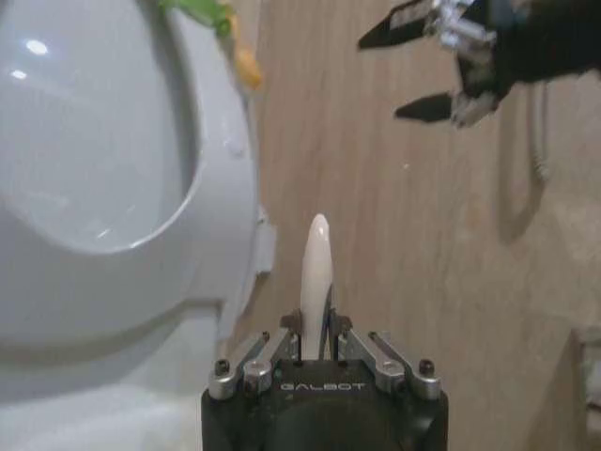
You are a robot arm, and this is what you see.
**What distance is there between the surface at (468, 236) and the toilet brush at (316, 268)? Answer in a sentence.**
The 3D distance between the surface at (468, 236) and the toilet brush at (316, 268) comes to 464 mm.

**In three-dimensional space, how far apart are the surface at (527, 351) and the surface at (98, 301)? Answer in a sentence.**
The real-world distance between the surface at (527, 351) and the surface at (98, 301) is approximately 589 mm.

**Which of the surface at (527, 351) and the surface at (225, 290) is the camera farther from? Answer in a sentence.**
Of the pair the surface at (527, 351) and the surface at (225, 290), the one farther out is the surface at (527, 351).

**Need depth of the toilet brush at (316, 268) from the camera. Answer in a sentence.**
The distance between the lens and the toilet brush at (316, 268) is 189 mm.

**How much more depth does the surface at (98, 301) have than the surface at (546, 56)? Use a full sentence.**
The distance from the camera to the surface at (98, 301) minus the distance to the surface at (546, 56) comes out to 48 mm.

